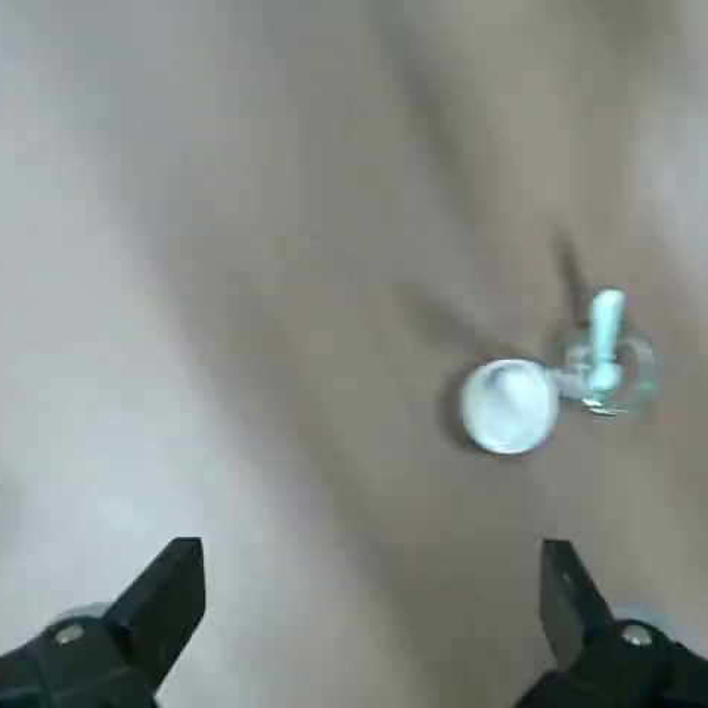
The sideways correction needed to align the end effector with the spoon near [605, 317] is 154 mm right.
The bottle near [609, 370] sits 400 mm from the gripper's fingertips.
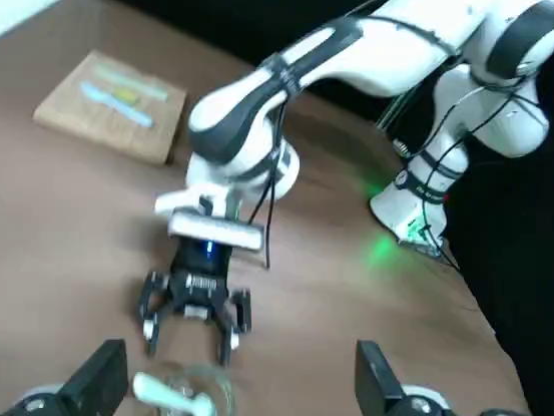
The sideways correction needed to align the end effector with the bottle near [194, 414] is 69 mm left.
